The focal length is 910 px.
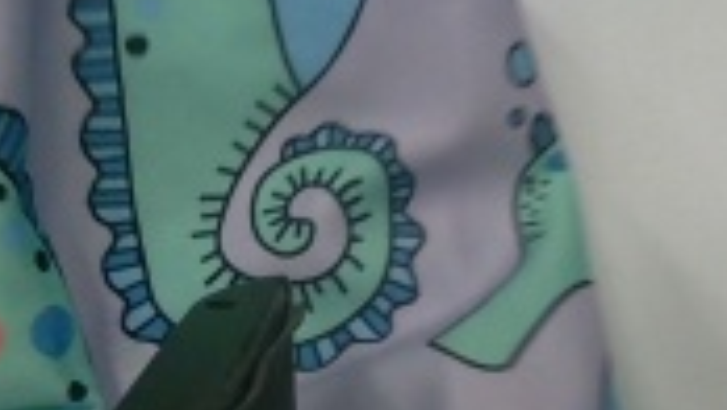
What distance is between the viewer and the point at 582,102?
14.7cm

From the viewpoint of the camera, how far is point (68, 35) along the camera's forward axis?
0.15 metres

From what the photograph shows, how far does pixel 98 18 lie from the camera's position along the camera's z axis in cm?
14.9

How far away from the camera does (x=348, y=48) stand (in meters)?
0.15

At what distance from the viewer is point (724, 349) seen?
126 mm

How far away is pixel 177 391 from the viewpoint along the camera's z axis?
0.264 ft
